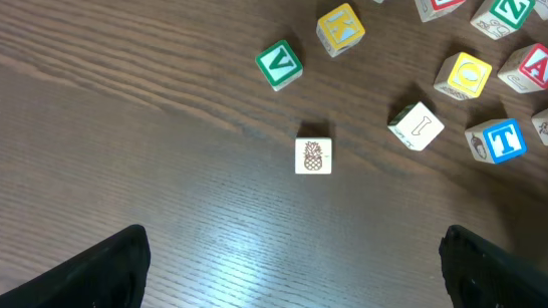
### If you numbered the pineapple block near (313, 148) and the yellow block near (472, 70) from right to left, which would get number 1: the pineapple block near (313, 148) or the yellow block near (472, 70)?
the yellow block

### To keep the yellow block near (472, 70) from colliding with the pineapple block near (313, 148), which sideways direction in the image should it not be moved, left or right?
left

